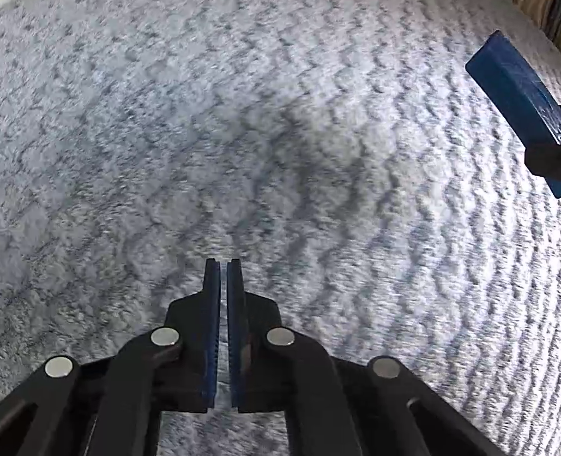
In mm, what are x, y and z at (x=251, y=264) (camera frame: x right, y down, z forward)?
(-13, 17, 153)

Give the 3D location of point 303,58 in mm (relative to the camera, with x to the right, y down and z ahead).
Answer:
(18, -108, 199)

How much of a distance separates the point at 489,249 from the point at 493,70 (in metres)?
0.11

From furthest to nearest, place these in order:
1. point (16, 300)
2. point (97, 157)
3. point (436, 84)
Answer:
point (436, 84), point (97, 157), point (16, 300)

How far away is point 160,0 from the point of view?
19.4 cm

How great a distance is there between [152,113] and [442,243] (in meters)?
0.18

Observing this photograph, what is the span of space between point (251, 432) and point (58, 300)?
0.11 m

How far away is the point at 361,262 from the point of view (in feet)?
0.54

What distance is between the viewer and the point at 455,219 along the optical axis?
0.18m

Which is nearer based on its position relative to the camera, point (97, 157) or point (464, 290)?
point (97, 157)

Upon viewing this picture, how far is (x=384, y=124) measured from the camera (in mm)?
195

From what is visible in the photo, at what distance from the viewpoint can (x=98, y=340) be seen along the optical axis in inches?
5.04

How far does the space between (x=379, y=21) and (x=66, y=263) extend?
27.8 cm

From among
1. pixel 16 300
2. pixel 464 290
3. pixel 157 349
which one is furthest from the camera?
pixel 464 290

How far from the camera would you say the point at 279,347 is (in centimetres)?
7.7

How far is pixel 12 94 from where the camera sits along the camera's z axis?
15.0 centimetres

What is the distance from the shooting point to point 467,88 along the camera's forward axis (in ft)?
0.75

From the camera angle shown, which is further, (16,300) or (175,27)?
(175,27)

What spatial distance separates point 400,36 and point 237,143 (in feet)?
0.57

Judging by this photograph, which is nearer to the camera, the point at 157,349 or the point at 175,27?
the point at 157,349

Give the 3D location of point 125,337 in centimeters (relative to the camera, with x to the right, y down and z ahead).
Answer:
(-6.6, 5.0, 13.1)

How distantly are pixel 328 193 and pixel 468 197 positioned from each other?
10.0 centimetres

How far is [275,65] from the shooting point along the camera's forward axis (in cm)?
19.2
